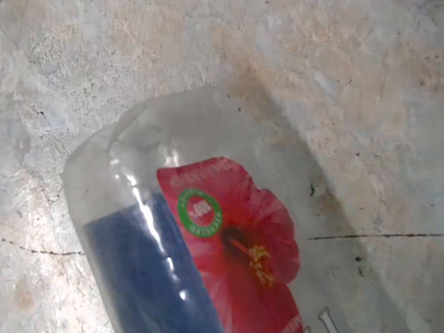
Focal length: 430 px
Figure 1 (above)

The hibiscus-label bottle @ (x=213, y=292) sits 10.8 centimeters from the camera.
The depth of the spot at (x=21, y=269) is 16.9 centimeters.
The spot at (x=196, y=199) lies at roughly 11.1 centimeters from the camera.
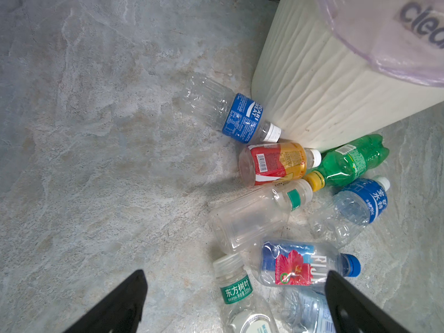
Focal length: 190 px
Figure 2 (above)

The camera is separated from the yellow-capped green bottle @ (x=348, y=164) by 29.3 centimeters.
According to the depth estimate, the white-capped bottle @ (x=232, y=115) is 27.3 centimeters from the camera.
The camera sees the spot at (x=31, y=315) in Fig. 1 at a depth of 16.8 centimeters.
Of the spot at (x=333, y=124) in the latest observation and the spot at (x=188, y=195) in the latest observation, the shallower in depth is the spot at (x=333, y=124) in the latest observation.
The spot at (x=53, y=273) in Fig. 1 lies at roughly 16.8 centimeters from the camera.
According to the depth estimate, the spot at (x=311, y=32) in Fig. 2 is 18.4 centimeters from the camera.
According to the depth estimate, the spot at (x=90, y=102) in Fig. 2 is 30.2 centimeters from the camera.
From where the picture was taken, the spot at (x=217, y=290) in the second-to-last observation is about 10.8 centimeters away.
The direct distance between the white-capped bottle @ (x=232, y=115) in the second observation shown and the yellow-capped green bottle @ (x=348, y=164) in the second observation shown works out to 20.5 centimeters.
